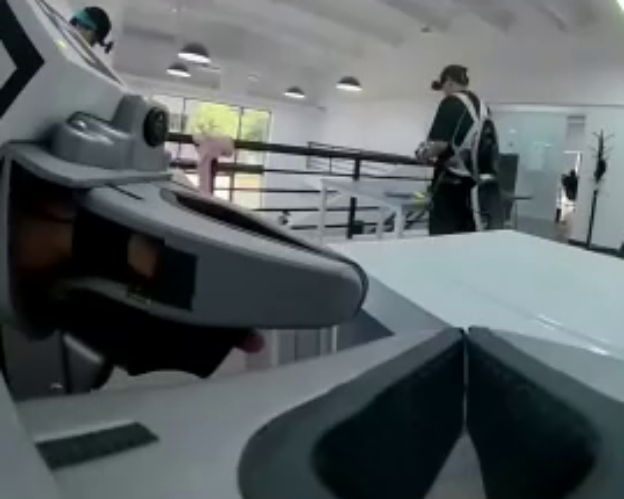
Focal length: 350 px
At what distance from the camera does pixel (492, 87) appear?
A: 1.40 m B: 4.28 m C: 2.45 m D: 7.49 m
Answer: B
At what distance from the camera does pixel (390, 112) appear?
A: 4.86 m B: 9.30 m C: 17.78 m D: 34.01 m
Answer: A
At what distance from the camera does pixel (469, 191) appear?
A: 0.64 m B: 1.05 m C: 2.87 m D: 1.73 m
Answer: D
At what distance from the camera does pixel (511, 66) appear?
A: 4.00 m B: 6.48 m
Answer: A
At what distance from the camera does pixel (165, 249) appear?
A: 0.53 m B: 0.25 m C: 0.12 m D: 1.11 m
Answer: C
